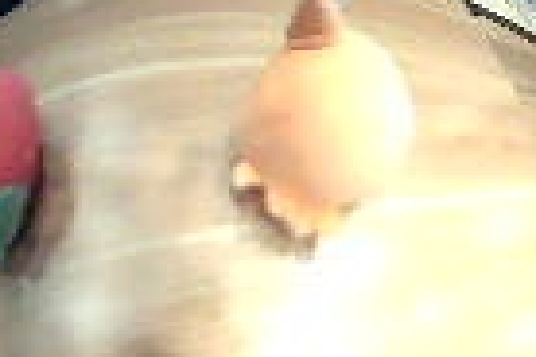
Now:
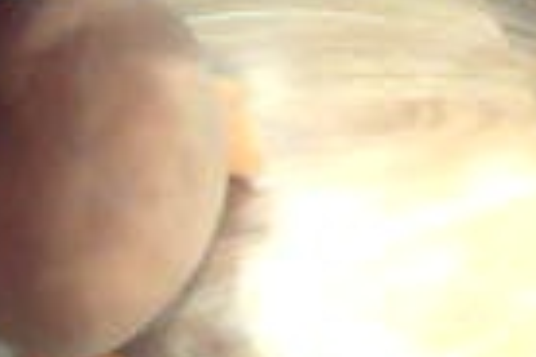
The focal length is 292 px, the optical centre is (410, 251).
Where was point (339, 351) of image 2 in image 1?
[427, 255]
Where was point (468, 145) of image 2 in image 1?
[493, 161]
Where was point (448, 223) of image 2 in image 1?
[483, 201]
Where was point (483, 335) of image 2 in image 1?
[505, 272]
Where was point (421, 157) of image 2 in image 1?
[468, 163]
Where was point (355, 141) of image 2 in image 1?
[434, 149]
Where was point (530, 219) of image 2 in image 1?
[532, 210]
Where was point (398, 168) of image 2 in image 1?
[456, 167]
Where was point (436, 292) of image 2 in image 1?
[478, 238]
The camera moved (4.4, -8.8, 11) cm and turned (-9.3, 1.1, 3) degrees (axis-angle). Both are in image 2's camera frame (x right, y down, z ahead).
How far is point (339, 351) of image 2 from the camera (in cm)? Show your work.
In image 1: (427, 255)
Lens distortion: small
With the camera's turn undone = (427, 255) rotated by (9.3, -1.1, -3) degrees = (420, 207)
Shift in y = 207 - 351 = -144 px
Pixels from centre = 207 - 251 = -44 px
Depth = (focal length * move down - pixels from centre * move ahead) / shift = (292 * (-8.8) - (-44) * 11) / (-144) = (-2569.6 - (-484)) / (-144) = -2085.6 / (-144) = 14.5 cm
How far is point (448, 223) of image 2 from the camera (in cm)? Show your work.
In image 1: (483, 201)
Lens distortion: small
With the camera's turn undone = (483, 201) rotated by (9.3, -1.1, -3) degrees = (476, 147)
Shift in y = 147 - 223 = -76 px
Pixels from centre = 147 - 251 = -104 px
Depth = (focal length * move down - pixels from centre * move ahead) / shift = (292 * (-8.8) - (-104) * 11) / (-76) = (-2569.6 - (-1144)) / (-76) = -1425.6 / (-76) = 18.8 cm
